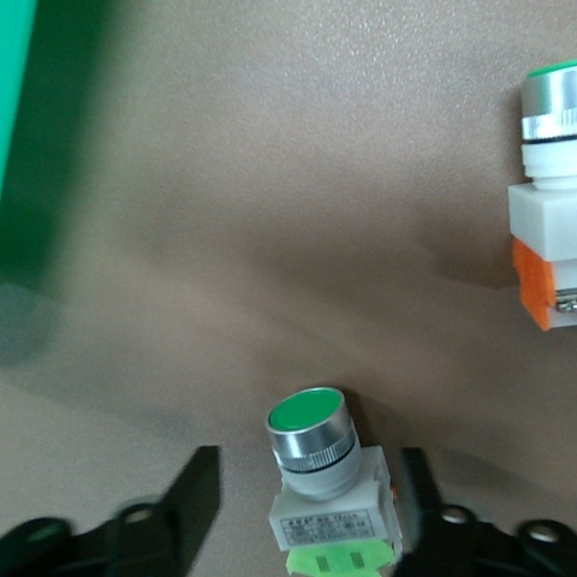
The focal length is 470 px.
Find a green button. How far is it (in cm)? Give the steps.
Position in the image: (304, 409)
Edges: (272, 426), (338, 393)
Apparent size = √((338 - 272)² + (426 - 393)²) = 74 px
Physical size ≈ 2.4 cm
Distance = focal length × physical size / apparent size = 470 × 2.4 / 74 = 15.2 cm
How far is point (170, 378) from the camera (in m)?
0.17
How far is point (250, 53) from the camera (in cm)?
13.0
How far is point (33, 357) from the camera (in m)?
0.17
